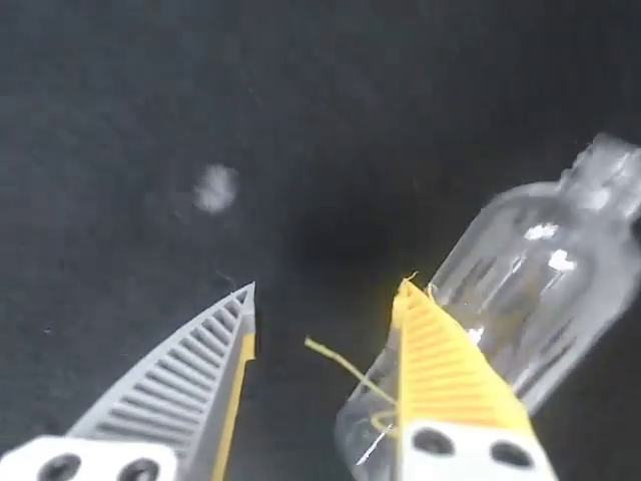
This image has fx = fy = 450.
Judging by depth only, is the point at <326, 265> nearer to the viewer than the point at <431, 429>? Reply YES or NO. NO
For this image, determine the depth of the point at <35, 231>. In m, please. 0.131
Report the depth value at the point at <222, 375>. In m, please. 0.096
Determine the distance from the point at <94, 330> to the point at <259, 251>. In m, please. 0.059
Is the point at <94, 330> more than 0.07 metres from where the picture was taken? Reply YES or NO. YES
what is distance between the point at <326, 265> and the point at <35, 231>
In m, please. 0.084
